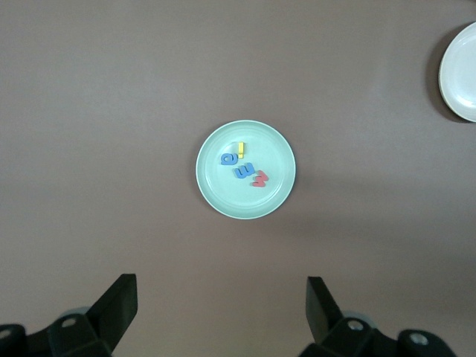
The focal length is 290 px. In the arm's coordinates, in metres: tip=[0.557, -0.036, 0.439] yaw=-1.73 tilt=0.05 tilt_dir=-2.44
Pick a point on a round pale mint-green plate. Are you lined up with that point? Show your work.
Round pale mint-green plate: pixel (233, 196)
Spot straight below the gripper: (228, 186)
Error right in the image ≈ 0.013 m
Error up in the image ≈ -0.022 m
Image right, in the arm's axes = (cos(yaw), sin(yaw)) = (cos(-1.73), sin(-1.73)) = (-0.159, -0.987)
Image up, in the arm's axes = (-sin(yaw), cos(yaw)) = (0.987, -0.159)
Move = error right * image right + error up * image up = 0.013 * (-0.159, -0.987) + (-0.022) * (0.987, -0.159) = (-0.024, -0.009) m
New position = tip + move = (0.557, -0.036) + (-0.024, -0.009) = (0.533, -0.045) m
Length of the move = sqrt((-0.024)^2 + (-0.009)^2) = 0.026 m
Lined up (within 0.02 m)? 0.026 >= 0.02, so no
